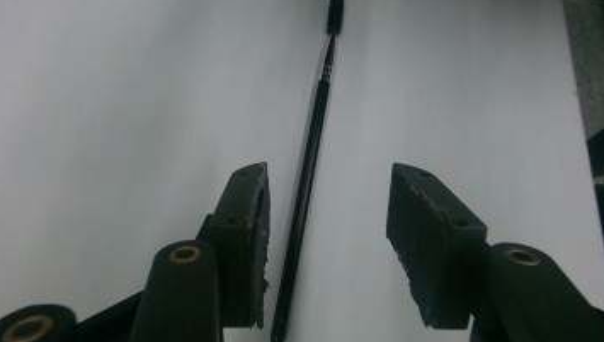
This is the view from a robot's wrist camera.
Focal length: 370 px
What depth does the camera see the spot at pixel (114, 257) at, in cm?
About 14.0 cm.
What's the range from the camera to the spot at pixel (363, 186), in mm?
About 164 mm.
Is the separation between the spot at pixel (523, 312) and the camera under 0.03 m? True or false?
False.
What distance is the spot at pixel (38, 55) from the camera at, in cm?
About 16.1 cm.
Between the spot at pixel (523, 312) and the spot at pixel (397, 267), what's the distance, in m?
About 0.101 m.
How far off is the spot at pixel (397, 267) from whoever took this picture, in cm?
About 15.5 cm.
